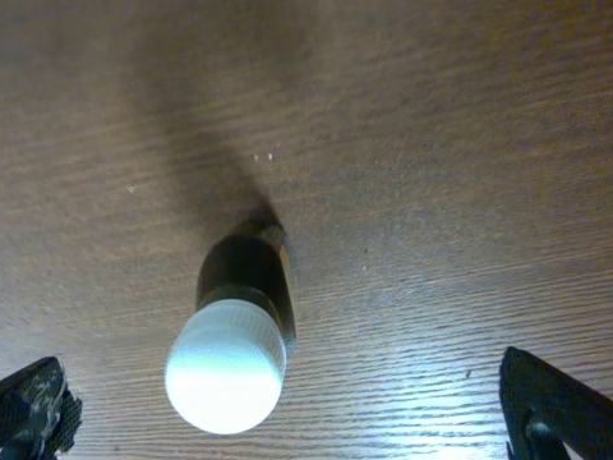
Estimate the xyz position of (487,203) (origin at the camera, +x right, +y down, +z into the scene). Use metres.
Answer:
(0.086, -0.013, 0.207)

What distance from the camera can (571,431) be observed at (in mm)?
72

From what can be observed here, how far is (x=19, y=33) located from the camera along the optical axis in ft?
0.62

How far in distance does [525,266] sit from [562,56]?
97 mm

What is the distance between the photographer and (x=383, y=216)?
207 mm

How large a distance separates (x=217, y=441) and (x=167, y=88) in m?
0.19

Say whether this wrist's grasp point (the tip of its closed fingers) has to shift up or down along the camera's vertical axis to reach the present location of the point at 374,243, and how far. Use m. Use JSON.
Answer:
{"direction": "up", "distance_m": 0.028}

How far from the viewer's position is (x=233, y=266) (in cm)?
14.0

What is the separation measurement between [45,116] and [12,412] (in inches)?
6.95

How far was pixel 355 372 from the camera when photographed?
0.22m

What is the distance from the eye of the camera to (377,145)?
0.660 ft

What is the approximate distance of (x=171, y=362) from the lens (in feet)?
0.33

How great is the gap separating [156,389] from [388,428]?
0.13 m

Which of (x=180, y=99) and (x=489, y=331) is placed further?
(x=489, y=331)

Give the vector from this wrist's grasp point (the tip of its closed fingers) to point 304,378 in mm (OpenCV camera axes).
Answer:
(8, 44, 126)

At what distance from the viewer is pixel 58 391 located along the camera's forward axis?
8.1 centimetres

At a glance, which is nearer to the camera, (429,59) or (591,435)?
(591,435)

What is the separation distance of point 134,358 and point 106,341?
0.059 feet

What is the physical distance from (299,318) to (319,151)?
3.36 inches

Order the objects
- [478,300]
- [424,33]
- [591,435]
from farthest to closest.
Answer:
[478,300] → [424,33] → [591,435]

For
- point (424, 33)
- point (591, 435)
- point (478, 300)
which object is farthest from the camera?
point (478, 300)

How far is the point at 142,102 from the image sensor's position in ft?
0.65

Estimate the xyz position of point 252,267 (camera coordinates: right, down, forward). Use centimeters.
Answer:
(-1.9, 1.3, 14.0)

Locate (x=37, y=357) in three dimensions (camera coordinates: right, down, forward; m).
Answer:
(-0.151, 0.072, 0.218)

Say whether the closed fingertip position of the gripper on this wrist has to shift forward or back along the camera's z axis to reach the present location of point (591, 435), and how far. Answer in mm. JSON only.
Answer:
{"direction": "back", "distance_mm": 26}

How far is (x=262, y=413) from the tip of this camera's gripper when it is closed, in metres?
0.01
